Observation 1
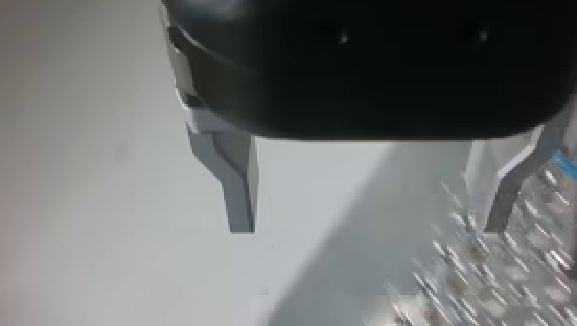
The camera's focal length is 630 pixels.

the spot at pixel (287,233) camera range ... 1156 mm
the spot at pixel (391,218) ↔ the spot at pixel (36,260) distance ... 1158 mm
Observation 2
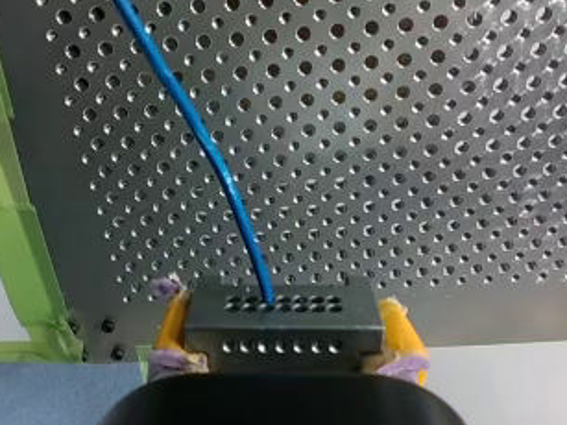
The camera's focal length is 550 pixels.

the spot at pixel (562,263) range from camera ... 420 mm
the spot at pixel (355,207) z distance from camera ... 395 mm
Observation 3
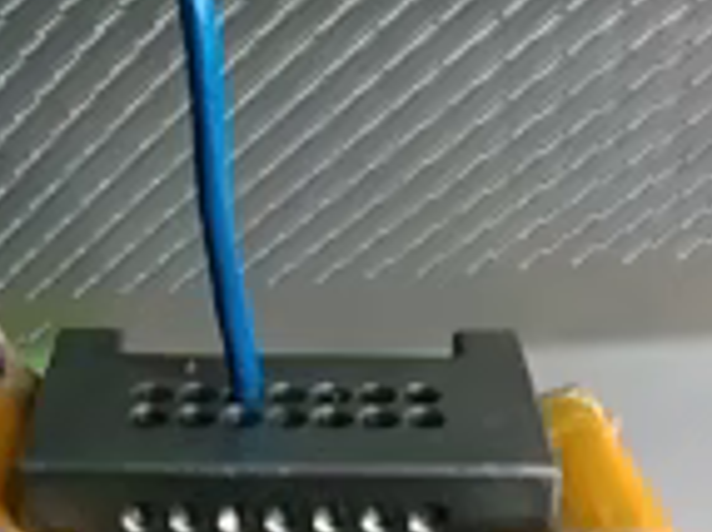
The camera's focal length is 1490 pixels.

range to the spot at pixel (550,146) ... 535 mm
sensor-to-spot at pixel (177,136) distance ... 530 mm
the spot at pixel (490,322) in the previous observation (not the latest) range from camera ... 448 mm
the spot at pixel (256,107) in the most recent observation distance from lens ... 518 mm
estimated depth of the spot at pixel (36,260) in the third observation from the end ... 1324 mm
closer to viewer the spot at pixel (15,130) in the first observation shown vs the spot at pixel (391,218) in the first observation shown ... the spot at pixel (391,218) in the first observation shown
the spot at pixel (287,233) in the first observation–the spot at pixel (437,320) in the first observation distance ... 867 mm
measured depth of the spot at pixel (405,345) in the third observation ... 640 mm
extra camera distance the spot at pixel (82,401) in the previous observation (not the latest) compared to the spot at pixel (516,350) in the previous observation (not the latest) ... 118 mm
